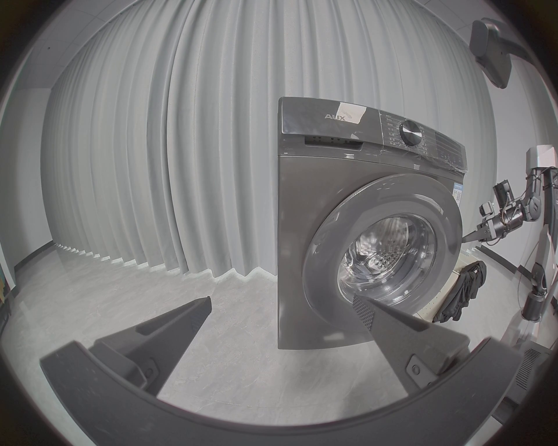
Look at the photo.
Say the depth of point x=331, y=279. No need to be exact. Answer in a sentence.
I'd say 348 mm.
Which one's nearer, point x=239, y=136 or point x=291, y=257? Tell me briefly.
Going with point x=291, y=257.
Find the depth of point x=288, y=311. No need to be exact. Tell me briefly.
419 mm, roughly.
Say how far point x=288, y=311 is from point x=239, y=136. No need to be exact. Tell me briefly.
823 mm or so.
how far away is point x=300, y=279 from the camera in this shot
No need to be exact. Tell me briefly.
Depth: 373 mm.
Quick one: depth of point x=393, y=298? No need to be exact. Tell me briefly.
Looks like 378 mm.
